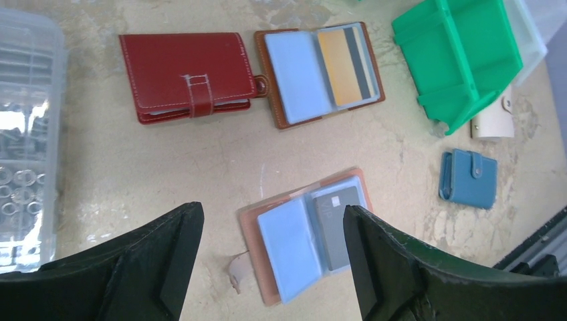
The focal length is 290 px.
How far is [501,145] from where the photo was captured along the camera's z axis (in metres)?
0.490

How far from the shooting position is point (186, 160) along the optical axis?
273 millimetres

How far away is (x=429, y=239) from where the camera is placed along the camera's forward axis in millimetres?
409

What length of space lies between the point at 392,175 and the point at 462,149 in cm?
15.3

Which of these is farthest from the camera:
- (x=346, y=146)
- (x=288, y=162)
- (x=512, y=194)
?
(x=512, y=194)

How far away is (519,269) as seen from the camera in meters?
0.501

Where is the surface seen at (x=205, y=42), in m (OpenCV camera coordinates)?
(-0.074, -0.109, 0.257)

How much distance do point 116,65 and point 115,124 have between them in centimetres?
5.1

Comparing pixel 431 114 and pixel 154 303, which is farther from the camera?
pixel 431 114

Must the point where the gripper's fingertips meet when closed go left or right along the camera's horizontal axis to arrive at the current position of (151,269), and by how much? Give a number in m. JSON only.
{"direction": "left", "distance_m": 0.036}

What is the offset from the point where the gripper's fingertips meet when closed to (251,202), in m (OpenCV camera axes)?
(-0.030, 0.017, 0.151)

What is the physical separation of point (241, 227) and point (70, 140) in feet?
0.548

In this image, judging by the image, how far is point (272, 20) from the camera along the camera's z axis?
0.316 metres

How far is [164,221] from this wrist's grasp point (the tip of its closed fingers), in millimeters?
55

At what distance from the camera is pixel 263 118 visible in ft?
1.008

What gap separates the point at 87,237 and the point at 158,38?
17.7 centimetres

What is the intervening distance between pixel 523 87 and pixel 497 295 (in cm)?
64.9

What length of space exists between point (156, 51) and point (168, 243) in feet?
0.635

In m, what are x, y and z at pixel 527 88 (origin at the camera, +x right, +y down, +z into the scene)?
(0.449, -0.140, 0.533)

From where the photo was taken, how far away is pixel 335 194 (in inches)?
12.59

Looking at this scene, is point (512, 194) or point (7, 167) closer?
point (7, 167)

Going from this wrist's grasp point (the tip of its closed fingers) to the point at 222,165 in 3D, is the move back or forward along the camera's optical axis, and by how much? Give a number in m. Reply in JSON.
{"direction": "forward", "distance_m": 0.139}

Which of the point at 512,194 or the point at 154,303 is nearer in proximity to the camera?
the point at 154,303

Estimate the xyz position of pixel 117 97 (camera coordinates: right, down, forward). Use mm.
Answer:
(-150, -57, 250)

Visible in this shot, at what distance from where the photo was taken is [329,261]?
1.045ft

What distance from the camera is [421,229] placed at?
0.402 m

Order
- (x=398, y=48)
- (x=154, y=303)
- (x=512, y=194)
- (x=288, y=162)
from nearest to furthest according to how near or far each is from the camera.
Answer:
(x=154, y=303) → (x=288, y=162) → (x=398, y=48) → (x=512, y=194)
